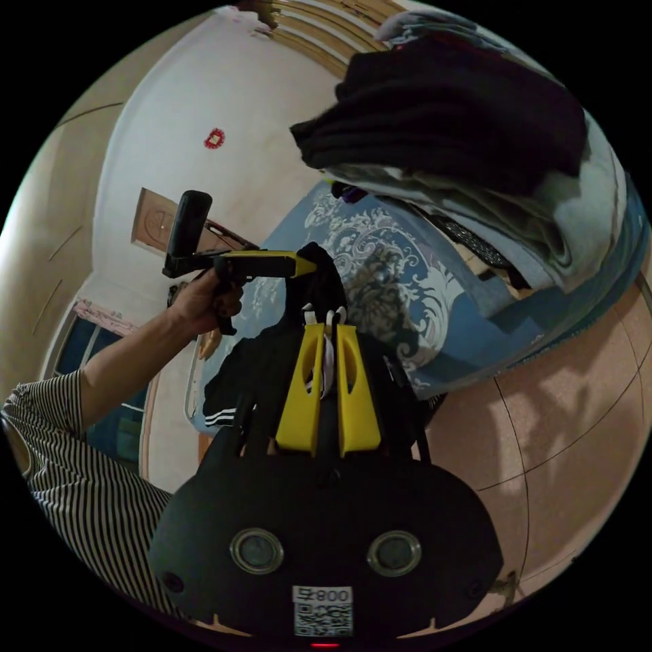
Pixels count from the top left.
From where the picture was taken, the surface at (248,322) is about 1.36 meters away.
The image puts the surface at (411,263) at a depth of 0.54 meters.
The image puts the surface at (292,244) at a depth of 1.25 meters.
